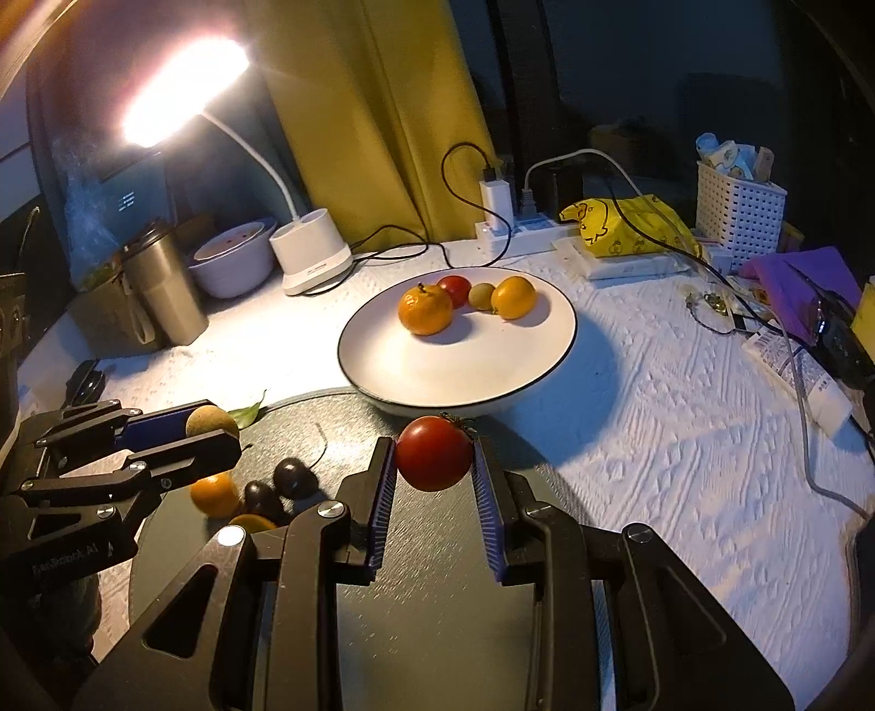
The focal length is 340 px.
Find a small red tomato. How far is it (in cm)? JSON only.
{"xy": [432, 453], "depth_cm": 11.1}
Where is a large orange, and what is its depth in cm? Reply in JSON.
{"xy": [424, 307], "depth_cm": 25.8}
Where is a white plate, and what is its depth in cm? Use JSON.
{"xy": [472, 368], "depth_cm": 24.0}
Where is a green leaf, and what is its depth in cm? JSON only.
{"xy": [244, 415], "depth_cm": 24.8}
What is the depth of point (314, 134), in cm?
34.3
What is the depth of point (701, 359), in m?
0.202
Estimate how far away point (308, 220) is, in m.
0.427
